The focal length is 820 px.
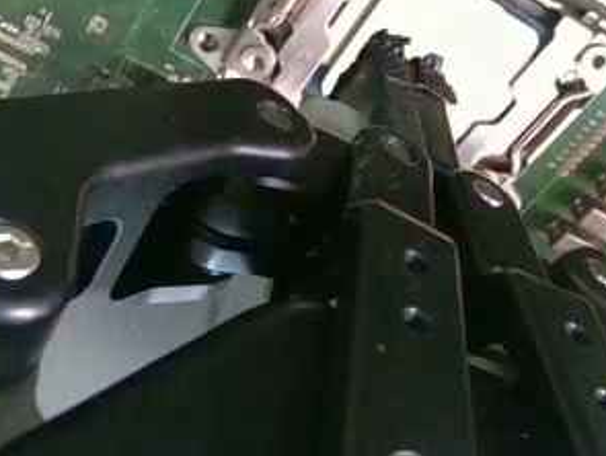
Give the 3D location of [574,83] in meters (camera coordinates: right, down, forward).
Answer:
(0.068, -0.036, 0.199)

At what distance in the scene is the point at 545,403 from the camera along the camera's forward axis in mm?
84

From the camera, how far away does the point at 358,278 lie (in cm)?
8.5

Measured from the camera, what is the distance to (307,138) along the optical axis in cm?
11.0

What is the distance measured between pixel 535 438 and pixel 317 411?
23 millimetres

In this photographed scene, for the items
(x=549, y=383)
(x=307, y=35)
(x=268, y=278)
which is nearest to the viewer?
(x=549, y=383)

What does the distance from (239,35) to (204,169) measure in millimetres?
105

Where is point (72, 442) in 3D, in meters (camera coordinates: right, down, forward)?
(-0.017, 0.016, 0.065)

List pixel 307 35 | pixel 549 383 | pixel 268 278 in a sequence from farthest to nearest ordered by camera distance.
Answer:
pixel 307 35
pixel 268 278
pixel 549 383

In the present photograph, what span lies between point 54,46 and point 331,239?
13.3 centimetres

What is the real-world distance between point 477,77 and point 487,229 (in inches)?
3.57

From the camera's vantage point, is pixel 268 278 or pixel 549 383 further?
pixel 268 278

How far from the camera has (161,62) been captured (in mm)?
208

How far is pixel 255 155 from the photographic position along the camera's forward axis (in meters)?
0.102

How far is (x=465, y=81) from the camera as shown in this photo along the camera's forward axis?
196 millimetres

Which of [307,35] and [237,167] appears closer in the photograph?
[237,167]

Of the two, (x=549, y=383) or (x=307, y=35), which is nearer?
(x=549, y=383)

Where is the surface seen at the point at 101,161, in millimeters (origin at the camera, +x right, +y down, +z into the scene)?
(-21, -7, 87)

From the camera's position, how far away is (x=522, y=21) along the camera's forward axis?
0.185 m

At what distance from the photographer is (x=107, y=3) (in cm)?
19.9

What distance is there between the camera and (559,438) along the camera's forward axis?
3.13 inches

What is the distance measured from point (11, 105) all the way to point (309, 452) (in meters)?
0.048
